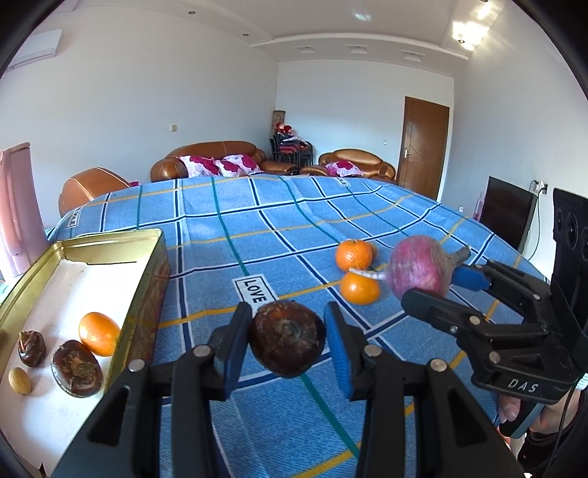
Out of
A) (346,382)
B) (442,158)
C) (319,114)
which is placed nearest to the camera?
(346,382)

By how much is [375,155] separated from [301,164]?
1.37m

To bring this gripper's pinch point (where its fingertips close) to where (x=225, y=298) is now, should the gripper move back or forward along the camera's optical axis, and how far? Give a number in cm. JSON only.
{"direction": "forward", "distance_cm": 8.9}

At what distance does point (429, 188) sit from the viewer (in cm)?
354.8

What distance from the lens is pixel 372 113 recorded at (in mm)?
3374

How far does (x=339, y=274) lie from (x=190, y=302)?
0.17 meters

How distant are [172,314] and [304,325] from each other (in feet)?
0.49

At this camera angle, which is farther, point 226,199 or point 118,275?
point 226,199

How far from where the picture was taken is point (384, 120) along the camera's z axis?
334.3cm

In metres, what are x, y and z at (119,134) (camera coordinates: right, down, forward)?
(-1.817, -1.266, 1.683)

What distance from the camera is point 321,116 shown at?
3778 mm

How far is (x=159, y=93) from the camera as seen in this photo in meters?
1.88

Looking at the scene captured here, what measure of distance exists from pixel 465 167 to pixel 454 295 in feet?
12.69

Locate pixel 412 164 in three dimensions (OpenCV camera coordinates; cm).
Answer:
(233.5, -163.3, 351.4)

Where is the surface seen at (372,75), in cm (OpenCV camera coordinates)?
(159.4, -330.1, 302.1)

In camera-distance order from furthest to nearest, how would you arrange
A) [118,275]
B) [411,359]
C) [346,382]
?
[118,275], [411,359], [346,382]

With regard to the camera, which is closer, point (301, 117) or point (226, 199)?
point (226, 199)

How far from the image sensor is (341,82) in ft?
10.89

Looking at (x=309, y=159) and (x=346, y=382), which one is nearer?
(x=346, y=382)

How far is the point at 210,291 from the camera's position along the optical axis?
0.738 ft

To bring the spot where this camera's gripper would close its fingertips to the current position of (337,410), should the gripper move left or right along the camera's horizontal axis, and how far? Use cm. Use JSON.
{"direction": "right", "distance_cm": 3.4}

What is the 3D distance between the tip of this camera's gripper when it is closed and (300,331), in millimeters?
30

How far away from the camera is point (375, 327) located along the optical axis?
0.19 metres

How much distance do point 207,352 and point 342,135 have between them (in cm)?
446.5

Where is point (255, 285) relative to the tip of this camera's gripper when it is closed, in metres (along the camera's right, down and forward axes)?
(-0.034, 0.003, 0.111)

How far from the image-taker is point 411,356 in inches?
6.29

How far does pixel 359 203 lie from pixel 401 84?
426.6 centimetres
